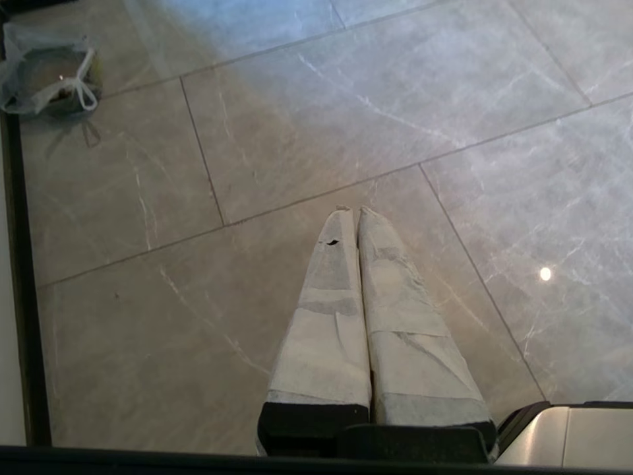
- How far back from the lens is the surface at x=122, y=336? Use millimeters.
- 743 mm
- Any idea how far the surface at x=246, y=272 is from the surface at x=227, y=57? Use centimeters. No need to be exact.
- 55 cm
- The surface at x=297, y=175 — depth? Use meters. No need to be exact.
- 0.87 m
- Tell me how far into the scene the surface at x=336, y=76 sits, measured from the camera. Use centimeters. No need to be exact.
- 98 cm
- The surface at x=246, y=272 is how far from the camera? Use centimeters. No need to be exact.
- 79 cm
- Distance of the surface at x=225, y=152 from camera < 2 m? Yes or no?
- yes
